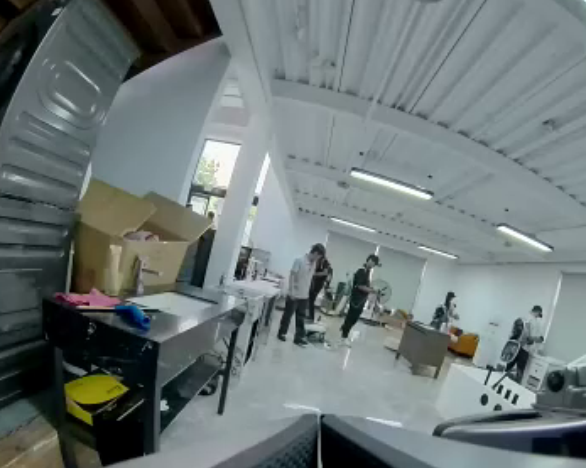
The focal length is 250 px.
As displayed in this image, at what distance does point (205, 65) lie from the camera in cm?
193.2

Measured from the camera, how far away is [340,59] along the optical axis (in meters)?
2.022

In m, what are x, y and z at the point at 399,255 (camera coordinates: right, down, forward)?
(1.930, 0.352, 4.400)

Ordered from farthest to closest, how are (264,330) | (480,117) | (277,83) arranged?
(264,330) > (277,83) > (480,117)

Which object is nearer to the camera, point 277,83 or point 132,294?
point 132,294

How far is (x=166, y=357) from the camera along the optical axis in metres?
0.629

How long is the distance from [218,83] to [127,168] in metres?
0.946

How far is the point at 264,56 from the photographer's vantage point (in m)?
2.001

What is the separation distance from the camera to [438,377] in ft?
10.382

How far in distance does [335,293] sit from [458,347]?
2.964m

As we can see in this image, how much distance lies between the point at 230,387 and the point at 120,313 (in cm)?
152.2

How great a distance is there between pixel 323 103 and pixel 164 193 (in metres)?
1.646

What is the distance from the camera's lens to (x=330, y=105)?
2411mm

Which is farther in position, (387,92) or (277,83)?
(277,83)

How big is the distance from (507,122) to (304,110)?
6.776 feet

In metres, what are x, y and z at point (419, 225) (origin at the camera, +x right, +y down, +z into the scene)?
(2.268, -0.218, 4.333)

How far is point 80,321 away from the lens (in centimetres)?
61.8

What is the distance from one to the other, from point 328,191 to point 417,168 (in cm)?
162.9

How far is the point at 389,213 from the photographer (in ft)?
14.409

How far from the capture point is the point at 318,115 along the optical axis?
2.927 m

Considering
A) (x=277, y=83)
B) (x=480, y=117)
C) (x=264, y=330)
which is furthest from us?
(x=264, y=330)

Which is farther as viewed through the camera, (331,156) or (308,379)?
(331,156)

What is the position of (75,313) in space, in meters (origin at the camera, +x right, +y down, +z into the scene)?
(-0.665, 0.203, 0.622)
